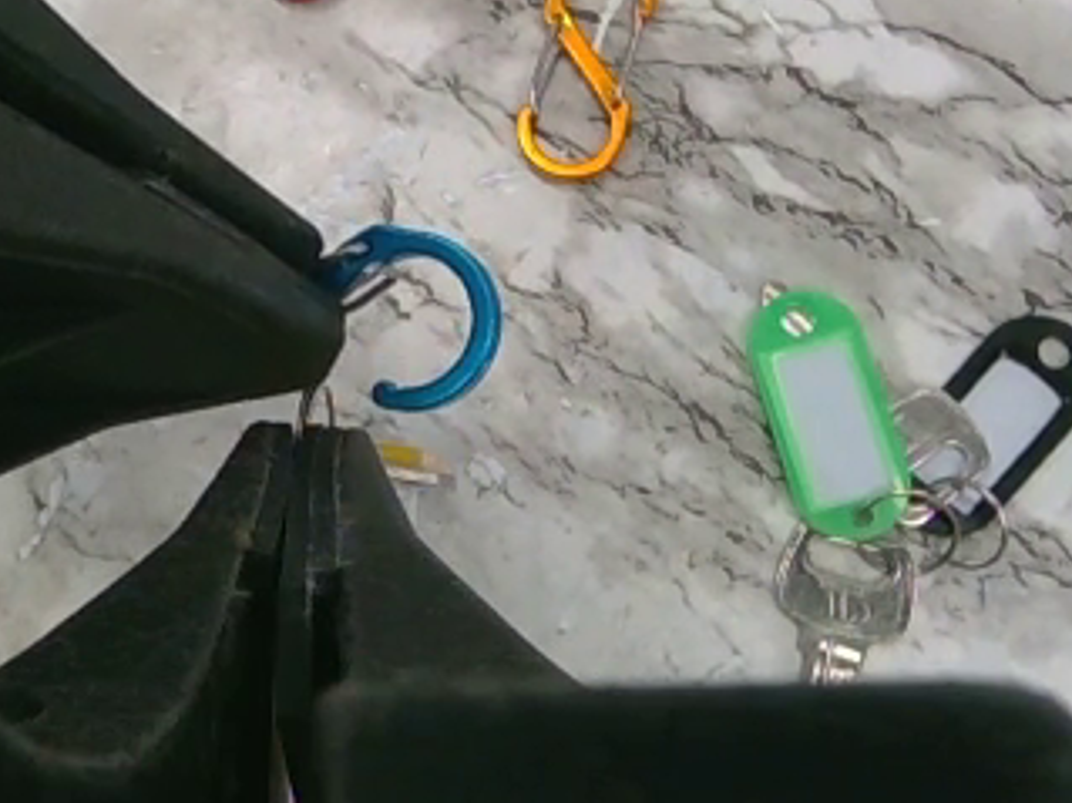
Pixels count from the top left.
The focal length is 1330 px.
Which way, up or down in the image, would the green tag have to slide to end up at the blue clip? Up
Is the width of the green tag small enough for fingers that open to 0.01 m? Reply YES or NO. NO
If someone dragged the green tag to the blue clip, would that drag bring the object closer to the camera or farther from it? Closer
